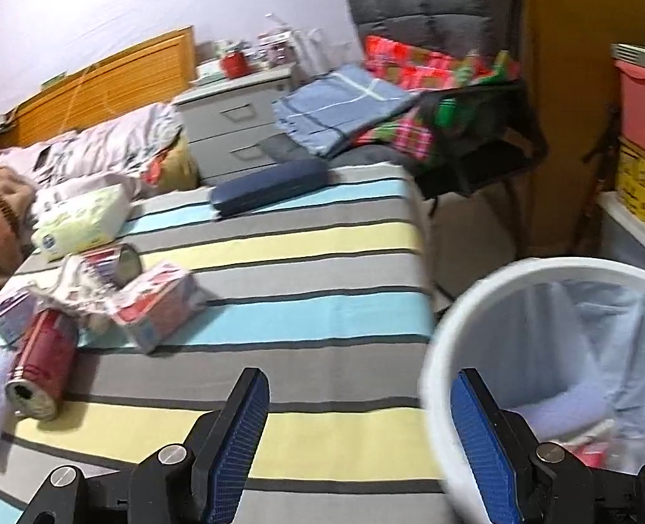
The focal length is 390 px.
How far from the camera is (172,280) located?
28.6cm

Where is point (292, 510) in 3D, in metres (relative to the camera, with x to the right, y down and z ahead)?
(-0.017, 0.119, 0.160)

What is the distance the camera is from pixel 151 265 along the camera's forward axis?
385 millimetres

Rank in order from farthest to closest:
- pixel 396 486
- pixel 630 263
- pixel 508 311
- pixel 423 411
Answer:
pixel 630 263, pixel 508 311, pixel 423 411, pixel 396 486

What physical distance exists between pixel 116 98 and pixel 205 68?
1.518 ft

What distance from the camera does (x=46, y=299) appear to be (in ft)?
0.87

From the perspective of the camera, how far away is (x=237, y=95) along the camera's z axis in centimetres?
110.2

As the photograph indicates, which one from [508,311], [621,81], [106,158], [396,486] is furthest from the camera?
[106,158]

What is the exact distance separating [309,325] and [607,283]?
23.1 cm

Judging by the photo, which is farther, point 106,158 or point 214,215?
point 106,158

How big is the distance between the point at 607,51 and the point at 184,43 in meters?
1.43

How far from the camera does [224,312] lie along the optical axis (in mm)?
297

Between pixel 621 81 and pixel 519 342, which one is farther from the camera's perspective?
pixel 621 81

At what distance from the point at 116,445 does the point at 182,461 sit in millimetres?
186

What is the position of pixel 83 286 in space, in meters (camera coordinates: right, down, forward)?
(-0.215, 0.019, 0.303)

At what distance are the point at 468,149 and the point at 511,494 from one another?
0.74 metres

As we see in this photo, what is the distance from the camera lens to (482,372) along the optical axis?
0.24m

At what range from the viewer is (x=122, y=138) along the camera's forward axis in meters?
1.14

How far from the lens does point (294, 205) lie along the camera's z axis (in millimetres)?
429

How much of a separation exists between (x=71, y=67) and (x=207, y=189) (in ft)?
5.29

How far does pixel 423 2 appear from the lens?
2.140 ft

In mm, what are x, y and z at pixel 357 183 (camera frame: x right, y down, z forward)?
(39, -91, 447)

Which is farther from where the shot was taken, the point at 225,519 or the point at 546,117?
the point at 546,117
